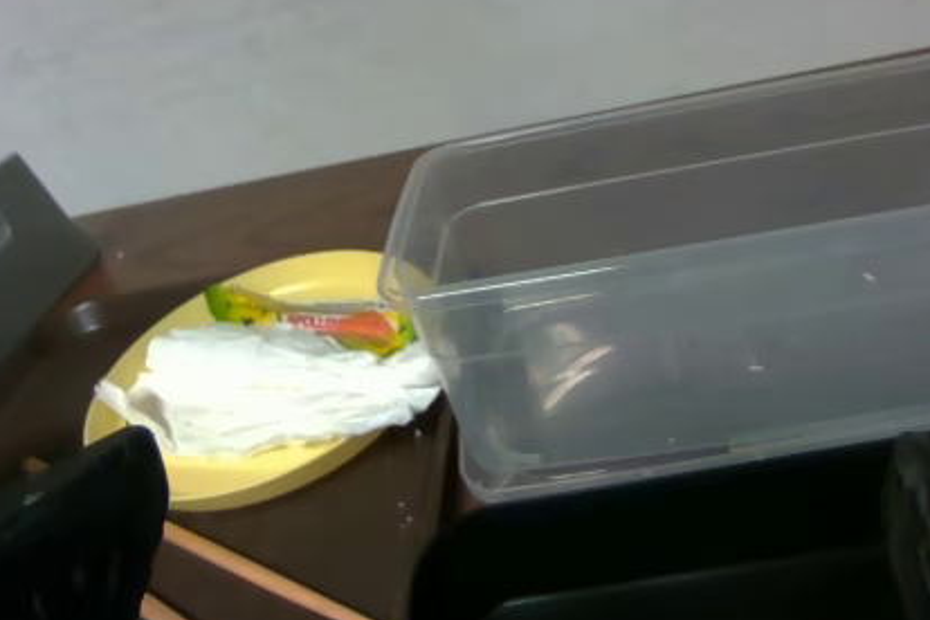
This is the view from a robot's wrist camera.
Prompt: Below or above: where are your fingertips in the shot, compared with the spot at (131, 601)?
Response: Above

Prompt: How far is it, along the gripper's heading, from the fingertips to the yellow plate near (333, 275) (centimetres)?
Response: 32.7 centimetres

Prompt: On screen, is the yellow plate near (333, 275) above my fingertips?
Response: Yes

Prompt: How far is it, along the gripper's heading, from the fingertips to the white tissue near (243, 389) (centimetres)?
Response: 22.7 centimetres

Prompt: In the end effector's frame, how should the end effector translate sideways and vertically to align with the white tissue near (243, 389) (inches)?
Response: Left by 5.4 inches and down by 6.1 inches

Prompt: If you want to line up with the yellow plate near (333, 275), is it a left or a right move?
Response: Left

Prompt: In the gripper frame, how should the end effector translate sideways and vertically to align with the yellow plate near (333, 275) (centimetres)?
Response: Left by 11.5 centimetres and down by 14.3 centimetres

